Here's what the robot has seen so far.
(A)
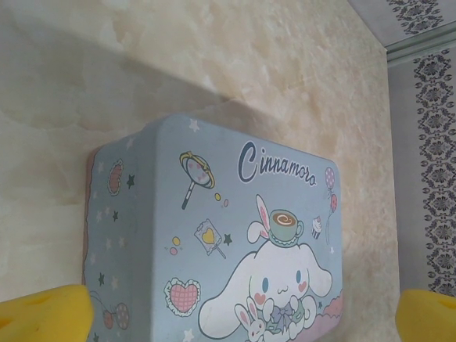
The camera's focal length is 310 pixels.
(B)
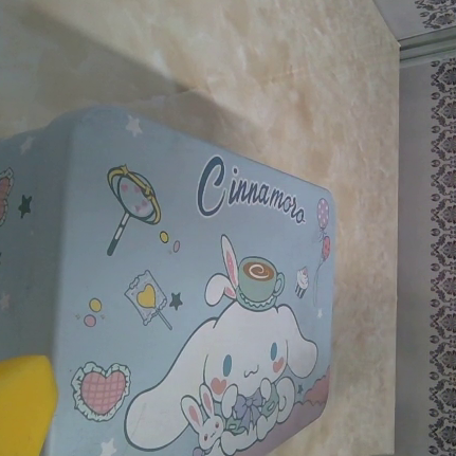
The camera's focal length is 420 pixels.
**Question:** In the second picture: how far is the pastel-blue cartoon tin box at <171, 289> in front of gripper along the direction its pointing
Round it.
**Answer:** Approx. 0.04 metres.

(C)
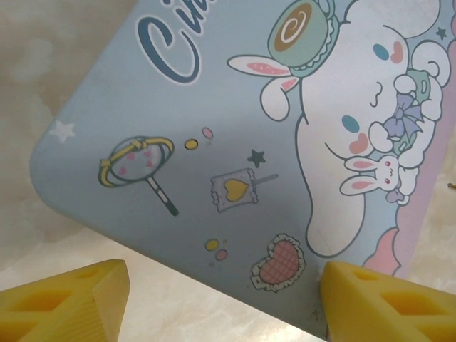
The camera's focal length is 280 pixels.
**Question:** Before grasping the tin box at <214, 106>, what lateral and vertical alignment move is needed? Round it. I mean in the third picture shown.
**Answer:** Correction is 0.00 metres to the left and 0.05 metres up.

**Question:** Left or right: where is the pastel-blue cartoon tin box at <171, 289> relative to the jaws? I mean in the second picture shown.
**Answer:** left

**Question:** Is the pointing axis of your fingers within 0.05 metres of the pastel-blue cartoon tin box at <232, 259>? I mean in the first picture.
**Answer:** yes

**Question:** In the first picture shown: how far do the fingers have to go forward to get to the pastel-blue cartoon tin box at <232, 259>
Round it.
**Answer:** 0.05 metres along the approach axis.

